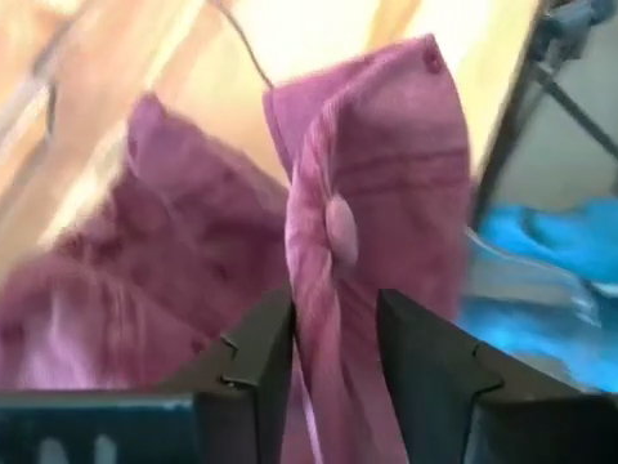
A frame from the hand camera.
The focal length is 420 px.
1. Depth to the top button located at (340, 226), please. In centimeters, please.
Close to 10.4 centimeters.
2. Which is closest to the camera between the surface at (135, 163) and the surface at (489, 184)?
Looks like the surface at (135, 163).
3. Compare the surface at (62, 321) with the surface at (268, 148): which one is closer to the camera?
Going with the surface at (62, 321).
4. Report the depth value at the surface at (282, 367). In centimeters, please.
It's 7.9 centimeters away.
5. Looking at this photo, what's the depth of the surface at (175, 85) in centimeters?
Roughly 22.8 centimeters from the viewpoint.
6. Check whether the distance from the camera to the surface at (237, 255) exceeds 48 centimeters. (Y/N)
N
